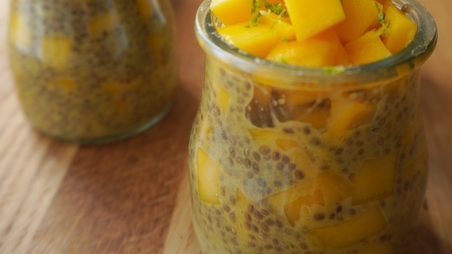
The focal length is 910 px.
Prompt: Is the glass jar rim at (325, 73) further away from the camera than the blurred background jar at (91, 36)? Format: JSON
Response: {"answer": false}

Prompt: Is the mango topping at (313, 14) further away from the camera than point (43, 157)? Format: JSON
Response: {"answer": false}

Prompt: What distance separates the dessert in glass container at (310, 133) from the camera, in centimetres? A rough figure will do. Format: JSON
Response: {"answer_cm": 26}

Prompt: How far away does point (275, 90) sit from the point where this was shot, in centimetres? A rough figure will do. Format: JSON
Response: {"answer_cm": 26}

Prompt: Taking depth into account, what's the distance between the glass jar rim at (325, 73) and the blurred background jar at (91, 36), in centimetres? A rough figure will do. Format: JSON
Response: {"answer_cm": 13}

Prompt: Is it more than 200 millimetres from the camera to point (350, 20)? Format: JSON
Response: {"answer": true}

